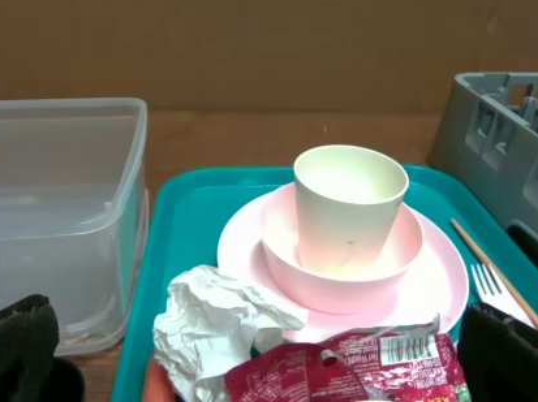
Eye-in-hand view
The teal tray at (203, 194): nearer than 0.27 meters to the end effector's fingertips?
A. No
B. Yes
A
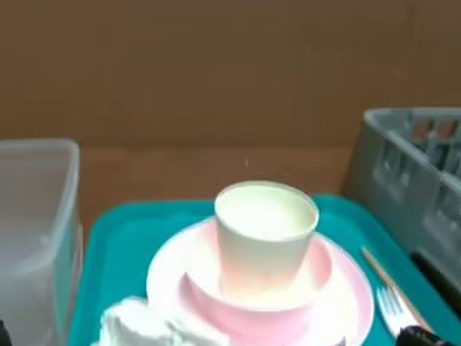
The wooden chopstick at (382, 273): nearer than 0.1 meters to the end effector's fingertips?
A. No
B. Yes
A
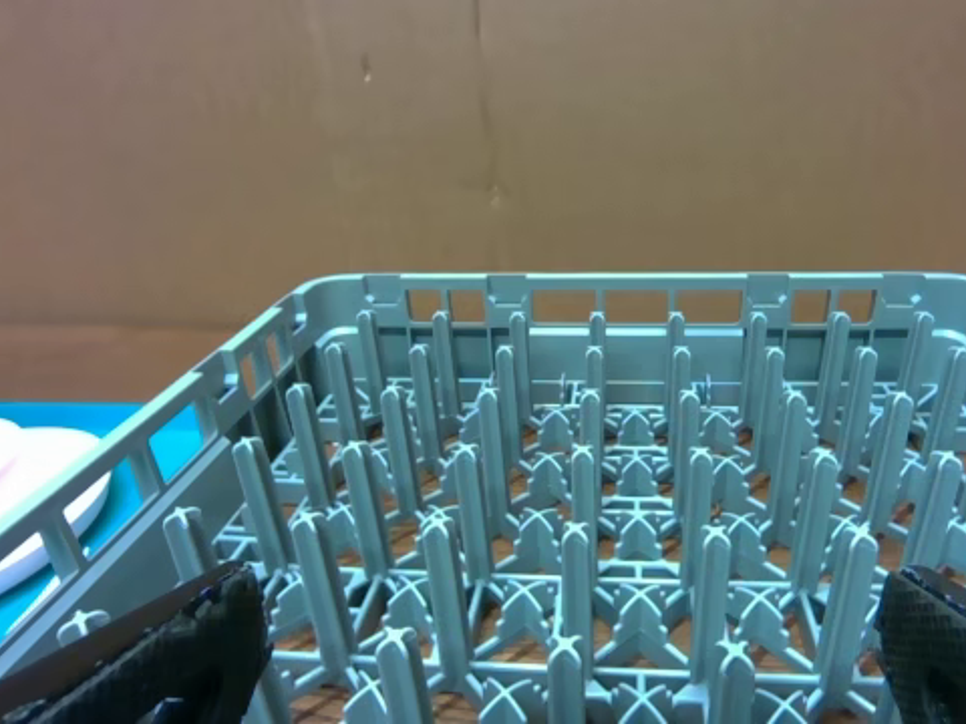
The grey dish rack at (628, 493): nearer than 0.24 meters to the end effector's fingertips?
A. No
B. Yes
A
